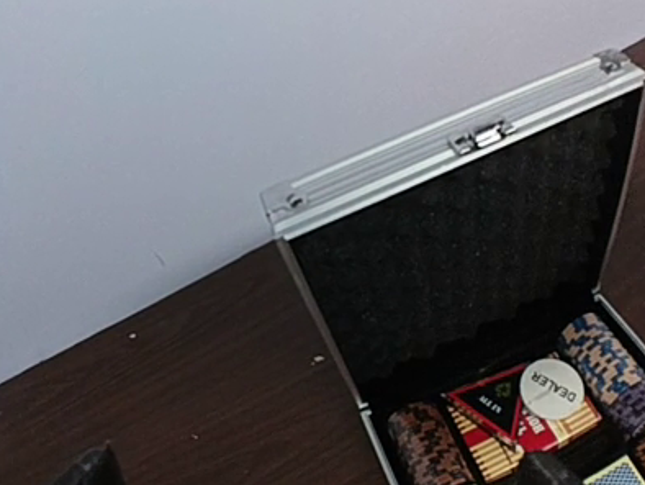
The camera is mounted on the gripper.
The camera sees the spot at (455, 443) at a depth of 13.8 inches.
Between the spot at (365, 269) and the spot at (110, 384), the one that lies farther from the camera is the spot at (110, 384).
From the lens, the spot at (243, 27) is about 19.1 inches away.
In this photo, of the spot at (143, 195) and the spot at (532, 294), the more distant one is the spot at (143, 195).
